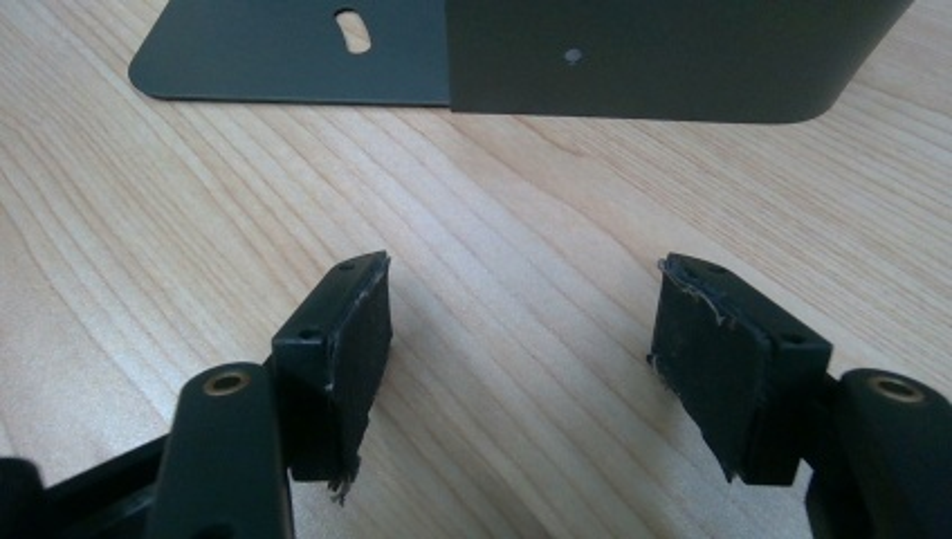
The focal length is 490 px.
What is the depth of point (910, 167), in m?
0.13
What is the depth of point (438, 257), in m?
0.12
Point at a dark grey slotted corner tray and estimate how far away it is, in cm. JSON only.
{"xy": [728, 61], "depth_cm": 12.5}
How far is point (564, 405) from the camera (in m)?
0.10
